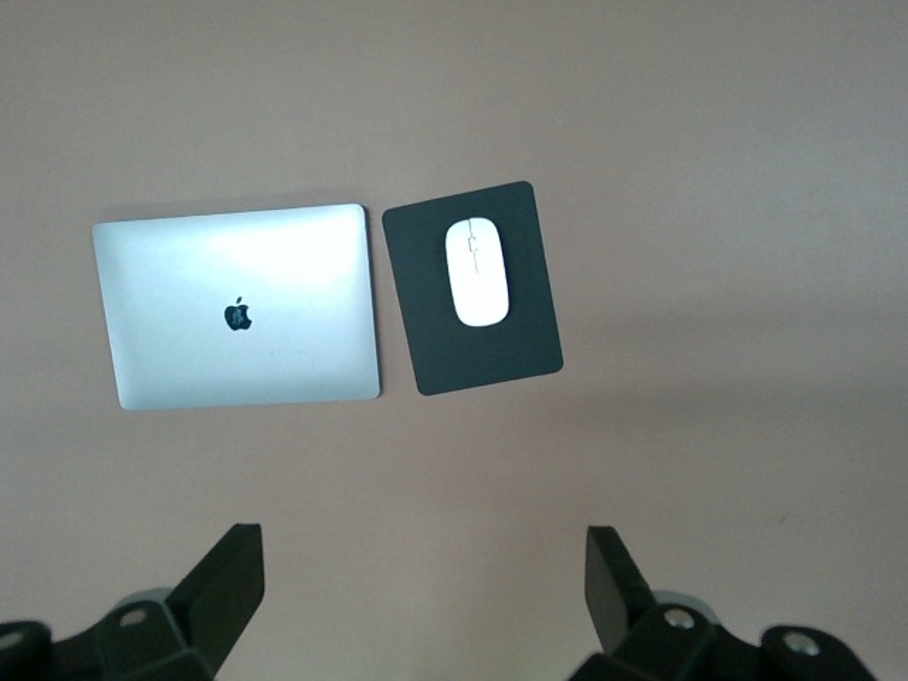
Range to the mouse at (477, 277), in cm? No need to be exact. 57 cm
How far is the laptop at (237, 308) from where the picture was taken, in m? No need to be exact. 0.60 m
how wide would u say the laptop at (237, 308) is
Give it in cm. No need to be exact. 21 cm
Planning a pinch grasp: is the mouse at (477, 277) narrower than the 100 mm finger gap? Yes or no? Yes
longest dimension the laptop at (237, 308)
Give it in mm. 302 mm
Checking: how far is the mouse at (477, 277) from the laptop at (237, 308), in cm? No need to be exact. 27 cm
